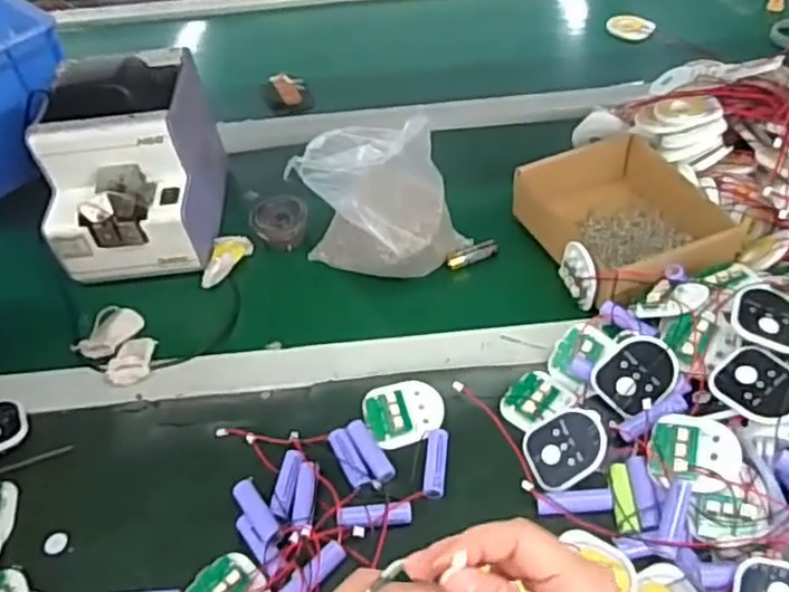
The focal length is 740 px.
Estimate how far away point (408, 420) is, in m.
0.556
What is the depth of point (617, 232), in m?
0.646
